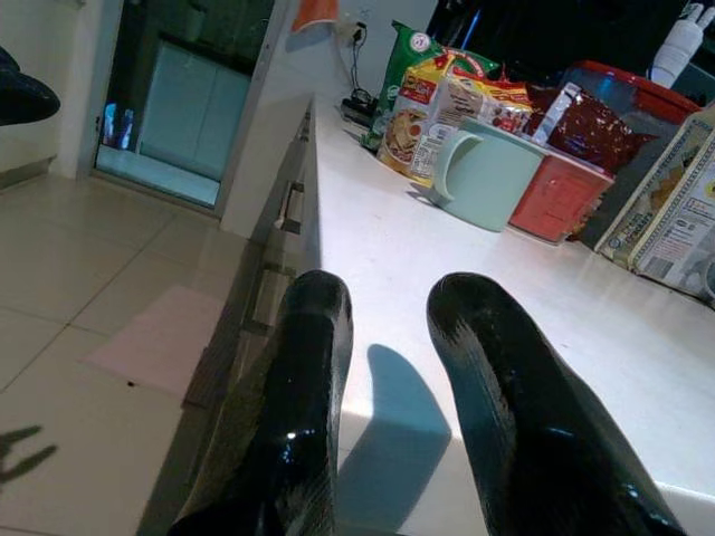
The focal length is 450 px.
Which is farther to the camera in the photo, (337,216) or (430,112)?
(430,112)

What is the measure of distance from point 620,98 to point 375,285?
57.9 cm

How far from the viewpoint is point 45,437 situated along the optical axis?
0.863 m

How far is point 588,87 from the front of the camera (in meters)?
0.614

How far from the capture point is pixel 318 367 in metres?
0.069

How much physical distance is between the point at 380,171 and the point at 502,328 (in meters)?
0.425

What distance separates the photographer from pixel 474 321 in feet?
0.267

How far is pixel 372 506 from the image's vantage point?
107 mm

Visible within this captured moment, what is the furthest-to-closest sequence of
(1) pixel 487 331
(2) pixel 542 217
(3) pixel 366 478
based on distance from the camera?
(2) pixel 542 217 → (3) pixel 366 478 → (1) pixel 487 331

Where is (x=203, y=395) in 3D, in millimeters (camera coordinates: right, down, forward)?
(-373, 330, 1095)

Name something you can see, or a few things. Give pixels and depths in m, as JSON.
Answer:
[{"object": "mint green mug", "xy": [492, 172], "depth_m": 0.388}]

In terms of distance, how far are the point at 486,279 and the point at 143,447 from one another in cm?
101.5

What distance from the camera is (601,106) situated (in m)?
0.557

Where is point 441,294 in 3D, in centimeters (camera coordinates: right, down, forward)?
(1.8, 0.7, 9.5)

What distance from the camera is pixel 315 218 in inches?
10.58

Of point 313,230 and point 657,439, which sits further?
point 313,230

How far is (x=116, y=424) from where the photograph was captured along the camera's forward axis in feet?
3.076

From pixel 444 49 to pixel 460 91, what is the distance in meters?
0.134
